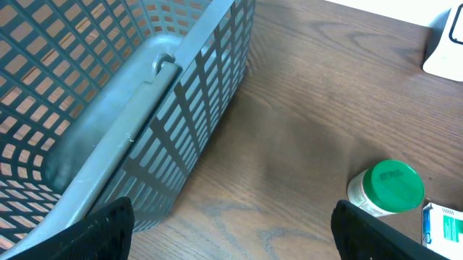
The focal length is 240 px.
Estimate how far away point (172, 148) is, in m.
0.239
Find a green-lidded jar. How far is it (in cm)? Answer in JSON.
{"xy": [386, 188], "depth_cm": 29.7}
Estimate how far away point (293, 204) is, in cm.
37.4
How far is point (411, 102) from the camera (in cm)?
44.1
